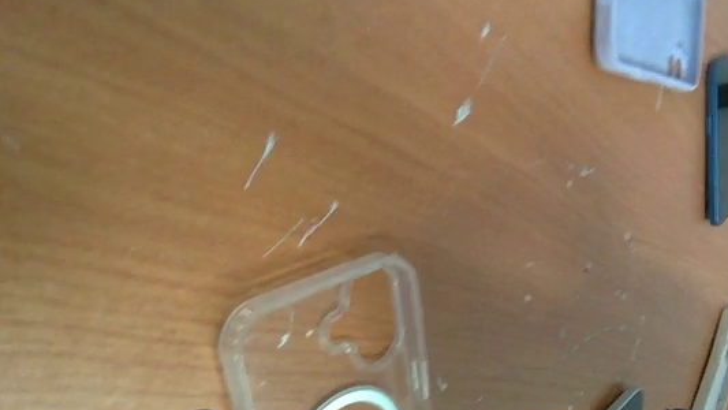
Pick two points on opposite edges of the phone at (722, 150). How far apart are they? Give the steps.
Real size: about 14.8 cm
Endpoints: (722, 56), (722, 223)
Size in pixels = 223 - 56 = 167 px
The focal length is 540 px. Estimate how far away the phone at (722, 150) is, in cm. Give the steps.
Depth = focal length * real size / size in pixels = 540 * 14.8 / 167 = 47.9 cm
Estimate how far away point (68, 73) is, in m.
0.126
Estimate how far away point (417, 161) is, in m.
0.214
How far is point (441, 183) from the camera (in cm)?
22.6
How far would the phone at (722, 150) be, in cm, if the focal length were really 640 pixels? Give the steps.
Depth = focal length * real size / size in pixels = 640 * 14.8 / 167 = 56.7 cm
